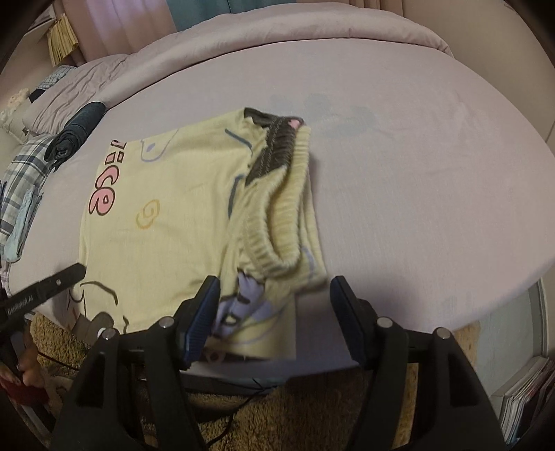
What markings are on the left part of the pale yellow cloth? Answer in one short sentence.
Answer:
It has curly, swirling marks on it, some of them pinkish-red.
What distance is the spot at (260,226) from the camera at? Reply in plain English.
Answer:
Depth: 0.108 metres.
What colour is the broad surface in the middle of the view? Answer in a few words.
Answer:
Pale pinkish-grey
Which is closer to where the photo was taken from, the spot at (248,73) or the spot at (249,297)? Reply in plain English.
Answer:
The spot at (249,297), I think.
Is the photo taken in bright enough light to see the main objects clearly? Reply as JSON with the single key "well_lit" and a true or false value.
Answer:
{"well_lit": true}
depth from camera for the spot at (281,207)
Reply in plain English.
Answer:
0.120 metres or so.
Please report the distance between the lens and the spot at (128,305). Reply in plain English.
Answer:
0.126 metres or so.
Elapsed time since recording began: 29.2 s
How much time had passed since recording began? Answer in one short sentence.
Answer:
29.2 seconds had passed since recording began.
